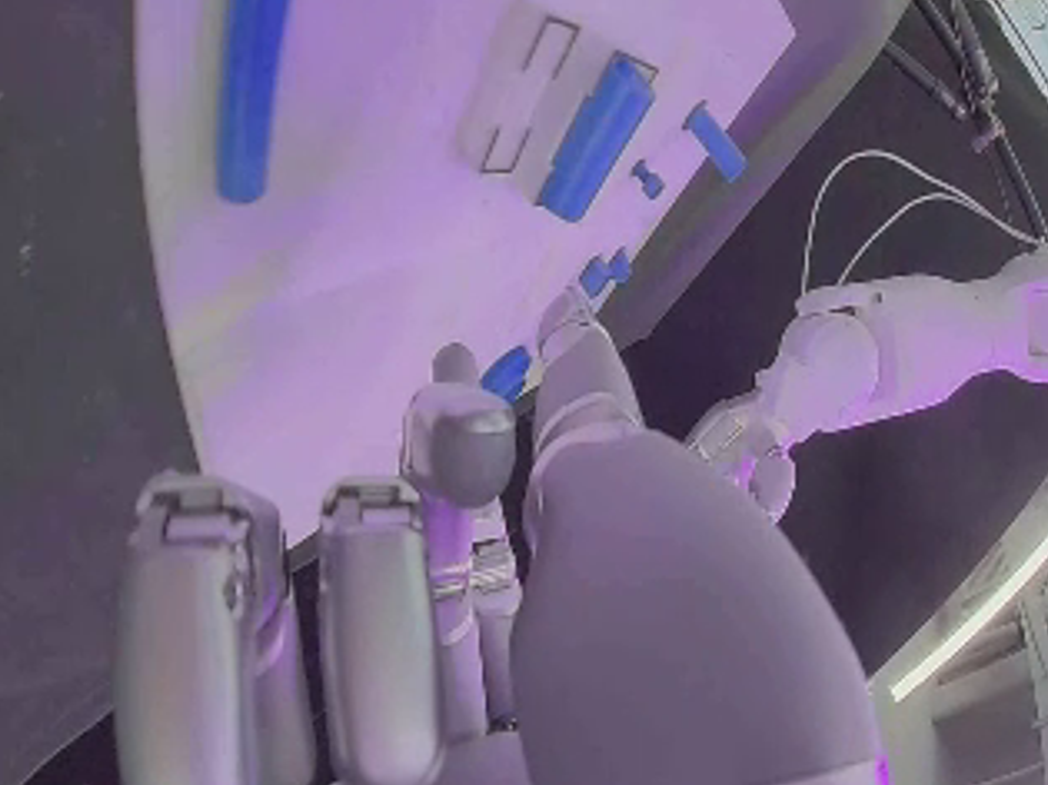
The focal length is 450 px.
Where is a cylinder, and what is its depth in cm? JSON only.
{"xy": [600, 131], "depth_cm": 16.5}
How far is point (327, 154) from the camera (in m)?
0.115
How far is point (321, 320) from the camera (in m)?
0.171
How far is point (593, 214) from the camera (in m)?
0.278
